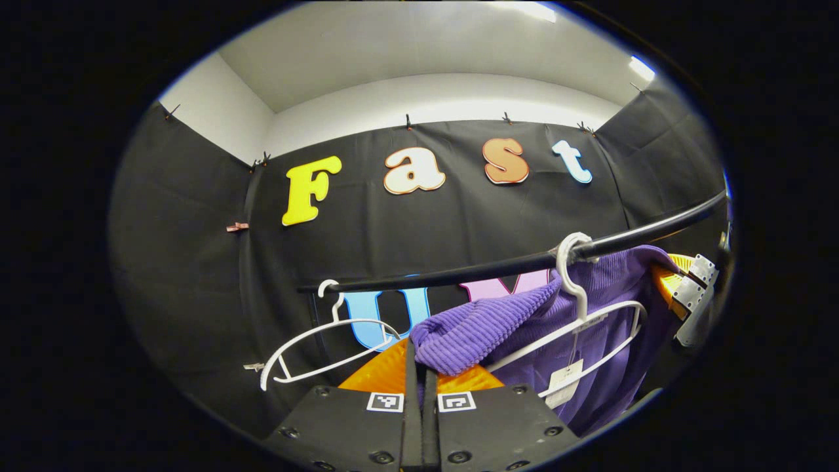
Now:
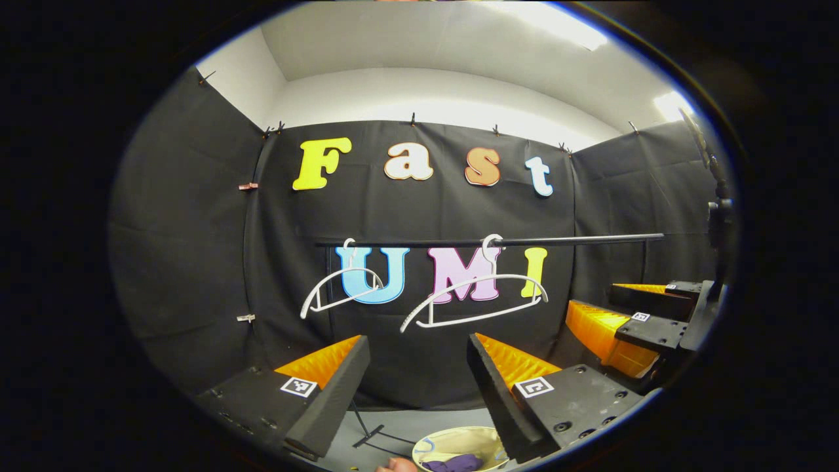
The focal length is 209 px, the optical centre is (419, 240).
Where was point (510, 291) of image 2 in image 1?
hidden
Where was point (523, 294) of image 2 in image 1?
hidden
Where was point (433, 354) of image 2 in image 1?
hidden
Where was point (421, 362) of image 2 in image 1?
hidden
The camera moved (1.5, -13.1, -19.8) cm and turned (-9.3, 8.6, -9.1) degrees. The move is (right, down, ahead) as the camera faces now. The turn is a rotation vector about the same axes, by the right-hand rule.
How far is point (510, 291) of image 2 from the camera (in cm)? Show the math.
Same point in image 1: hidden, so can't triangulate
Depth ≈ 95.6 cm
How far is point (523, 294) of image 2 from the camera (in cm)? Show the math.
Same point in image 1: hidden, so can't triangulate
Depth ≈ 96.7 cm
